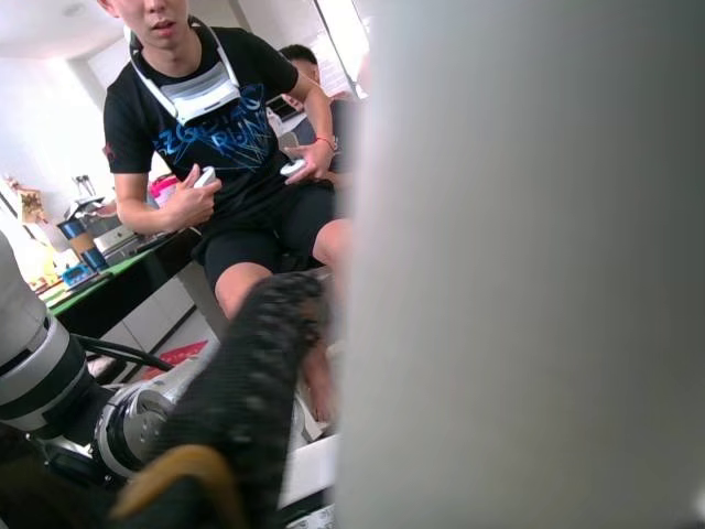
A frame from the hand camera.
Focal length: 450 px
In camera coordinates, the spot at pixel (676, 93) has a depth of 8 cm.
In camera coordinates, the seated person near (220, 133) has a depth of 102 cm.
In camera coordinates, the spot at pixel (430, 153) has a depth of 7 cm.
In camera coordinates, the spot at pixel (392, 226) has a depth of 7 cm.
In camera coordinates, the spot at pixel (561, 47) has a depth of 8 cm.
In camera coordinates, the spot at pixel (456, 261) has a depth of 6 cm.
